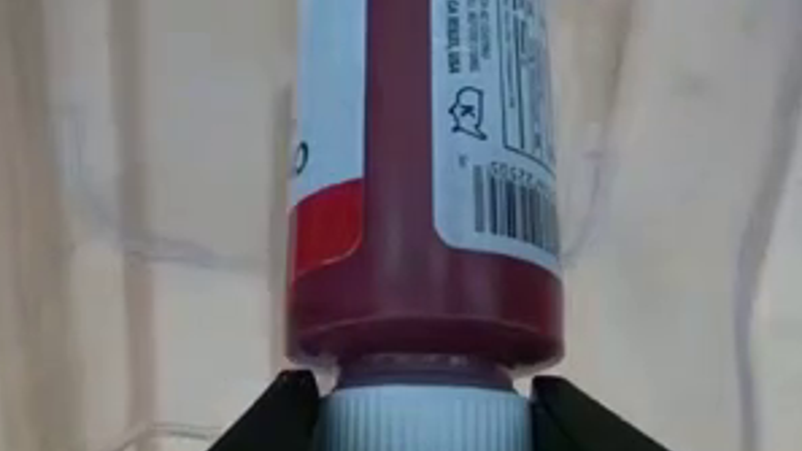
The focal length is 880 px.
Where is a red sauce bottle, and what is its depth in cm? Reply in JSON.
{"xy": [419, 71], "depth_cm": 10.3}
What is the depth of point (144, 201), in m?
0.245
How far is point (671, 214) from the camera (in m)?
0.229
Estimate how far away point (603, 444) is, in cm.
8.4
